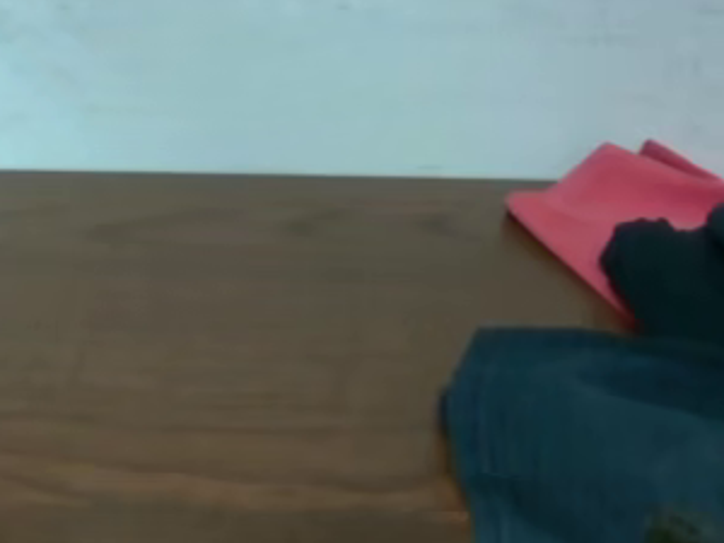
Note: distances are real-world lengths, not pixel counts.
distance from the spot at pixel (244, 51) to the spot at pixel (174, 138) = 8.5 cm
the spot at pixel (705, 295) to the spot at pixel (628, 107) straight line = 19.6 cm
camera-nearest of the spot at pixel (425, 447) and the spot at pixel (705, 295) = the spot at pixel (425, 447)
